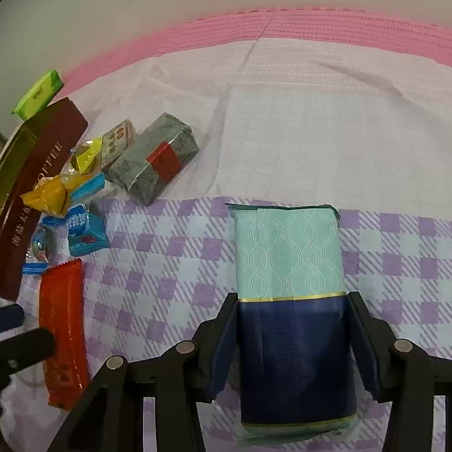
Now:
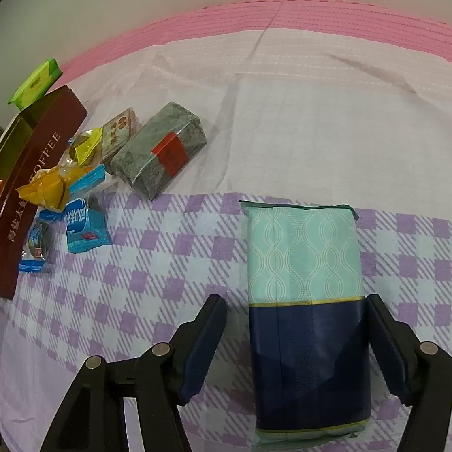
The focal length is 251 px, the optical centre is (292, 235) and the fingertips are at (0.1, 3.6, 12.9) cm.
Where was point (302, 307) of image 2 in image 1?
[283, 303]
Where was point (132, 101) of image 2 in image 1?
[129, 111]
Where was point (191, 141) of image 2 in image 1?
[183, 149]
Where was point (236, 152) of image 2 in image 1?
[225, 159]
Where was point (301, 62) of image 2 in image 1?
[290, 70]
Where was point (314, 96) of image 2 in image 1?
[302, 102]
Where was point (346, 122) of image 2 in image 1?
[332, 127]
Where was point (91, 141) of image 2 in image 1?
[91, 150]
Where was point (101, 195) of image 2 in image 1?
[101, 201]
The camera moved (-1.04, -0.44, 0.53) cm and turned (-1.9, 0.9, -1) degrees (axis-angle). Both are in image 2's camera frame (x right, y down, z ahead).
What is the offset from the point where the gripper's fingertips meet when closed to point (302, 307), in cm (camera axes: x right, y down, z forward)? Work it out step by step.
In image 1: (283, 303)
Lens distortion: small
Corrected for the turn = (283, 303) rotated by (1.9, -0.9, 1) degrees = (278, 294)
Disparity in x = 278 - 302 = -24 px
Pixels from centre = 278 - 292 = -14 px
Depth = (focal length × move right - pixels from centre × move ahead) / disparity = (251 × (-1.04) - (-14) × 0.53) / (-24) = (-261.04 - (-7.42)) / (-24) = -253.62 / (-24) = 10.6 cm
Right of the camera = (x - centre x) × depth / focal length = (302 - 292) × 10.6 / 251 = 0.4 cm
Down from the camera = (y - centre y) × depth / focal length = (307 - 235) × 10.6 / 251 = 3.0 cm
From the fingertips = (right, down, depth) - fingertips = (0.4, 3.0, 10.6) - (0.1, 3.6, 12.9) = (0.3, -0.6, -2.3) cm
Is that point where the fingertips would close? maybe
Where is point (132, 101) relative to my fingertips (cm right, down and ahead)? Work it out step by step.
In image 1: (129, 111)
Lens distortion: too large to triangulate
Estimated depth ≈ 19.0 cm
Right of the camera ≈ -16.4 cm
Down from the camera ≈ -13.8 cm
From the fingertips = (right, down, depth) - fingertips = (-16.4, -13.8, 19.0) - (0.1, 3.6, 12.9) = (-16.5, -17.4, 6.1) cm
Is that point where the fingertips would close? no
